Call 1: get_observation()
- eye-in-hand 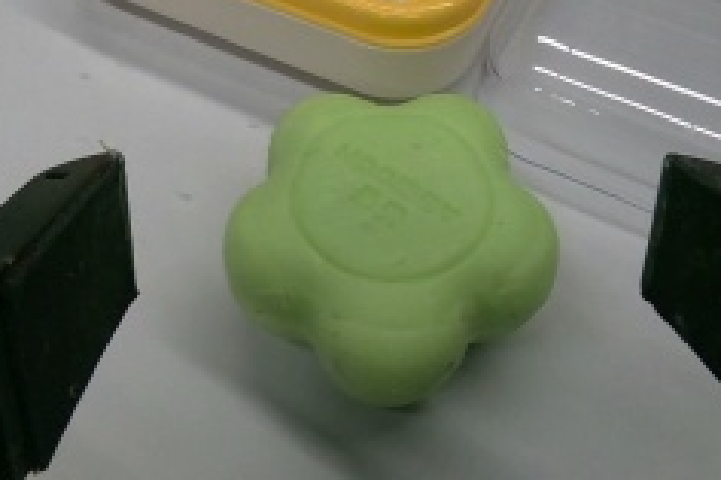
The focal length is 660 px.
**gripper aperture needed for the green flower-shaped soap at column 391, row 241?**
59 mm

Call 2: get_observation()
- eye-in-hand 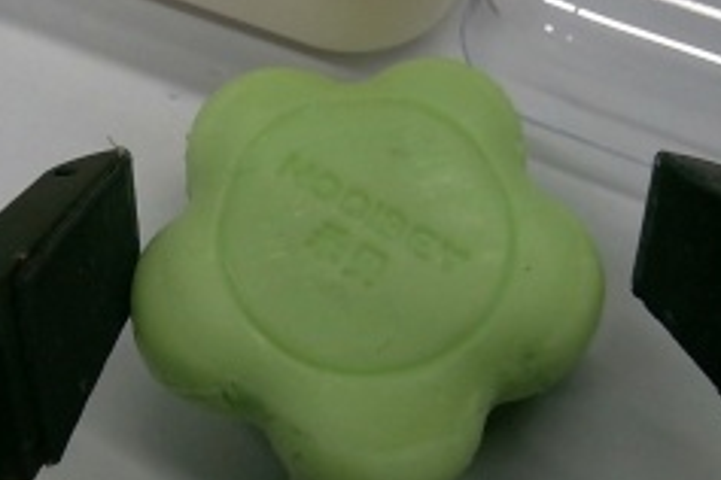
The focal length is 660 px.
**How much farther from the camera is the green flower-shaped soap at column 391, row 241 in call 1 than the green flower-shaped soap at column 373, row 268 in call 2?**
36 mm

